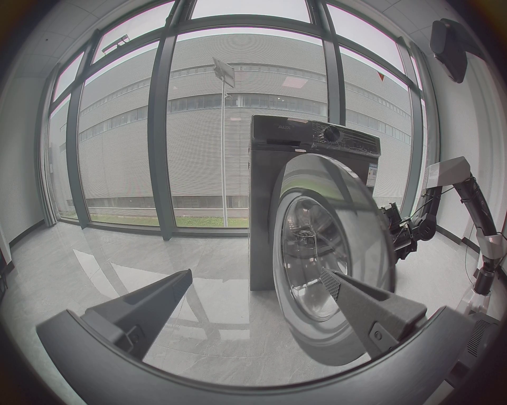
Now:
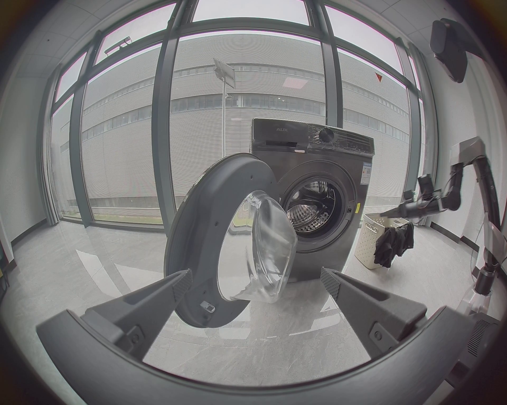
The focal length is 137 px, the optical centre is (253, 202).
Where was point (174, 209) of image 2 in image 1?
[171, 210]
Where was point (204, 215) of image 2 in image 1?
moved
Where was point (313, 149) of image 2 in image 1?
[318, 148]
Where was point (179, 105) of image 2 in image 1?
[178, 105]
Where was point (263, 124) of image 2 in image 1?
[263, 121]
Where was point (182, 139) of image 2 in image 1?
[181, 139]
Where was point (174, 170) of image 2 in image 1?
[172, 170]
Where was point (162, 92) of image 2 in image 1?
[160, 91]
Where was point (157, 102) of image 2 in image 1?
[153, 102]
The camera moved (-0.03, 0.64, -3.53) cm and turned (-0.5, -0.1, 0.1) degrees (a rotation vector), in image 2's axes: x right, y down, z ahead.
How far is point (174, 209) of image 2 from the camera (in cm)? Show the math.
Match in image 1: (171, 210)
Lens distortion: too large to triangulate
Estimated depth ≈ 119.0 cm
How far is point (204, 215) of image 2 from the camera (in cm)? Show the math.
Match in image 1: it moved, so can't triangulate
Estimated depth ≈ 18.5 cm
